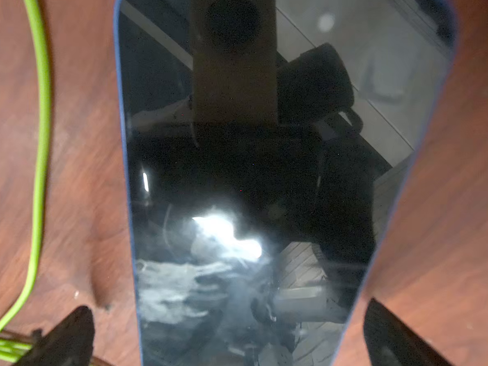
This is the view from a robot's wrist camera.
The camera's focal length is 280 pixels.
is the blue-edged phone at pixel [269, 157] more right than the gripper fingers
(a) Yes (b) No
(a) Yes
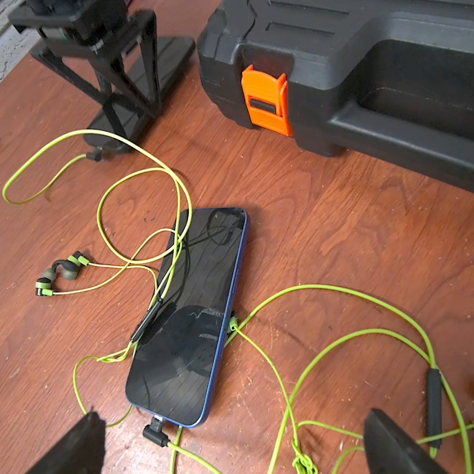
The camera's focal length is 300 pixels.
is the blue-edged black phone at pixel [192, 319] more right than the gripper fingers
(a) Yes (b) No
(b) No
